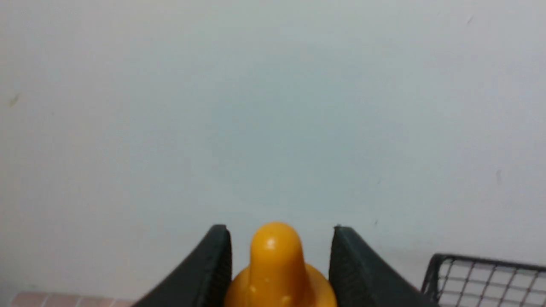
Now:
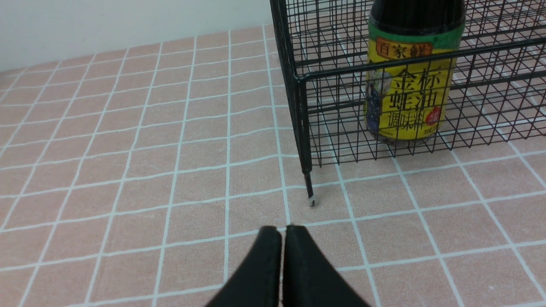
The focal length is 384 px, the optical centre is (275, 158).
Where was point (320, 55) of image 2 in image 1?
out of view
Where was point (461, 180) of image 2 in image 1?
out of view
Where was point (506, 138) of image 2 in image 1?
out of view
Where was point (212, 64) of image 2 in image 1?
out of view
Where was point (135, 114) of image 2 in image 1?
out of view
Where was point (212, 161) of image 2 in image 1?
out of view
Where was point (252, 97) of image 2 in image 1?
out of view
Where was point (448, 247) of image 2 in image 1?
out of view
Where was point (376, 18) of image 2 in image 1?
out of view
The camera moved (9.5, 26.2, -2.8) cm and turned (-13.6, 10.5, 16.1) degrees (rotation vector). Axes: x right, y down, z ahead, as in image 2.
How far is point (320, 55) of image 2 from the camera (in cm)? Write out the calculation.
Same point in image 1: out of view, so can't triangulate
Depth: about 49.0 cm
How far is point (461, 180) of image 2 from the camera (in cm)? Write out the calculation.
Same point in image 1: out of view, so can't triangulate
Depth: about 33.6 cm
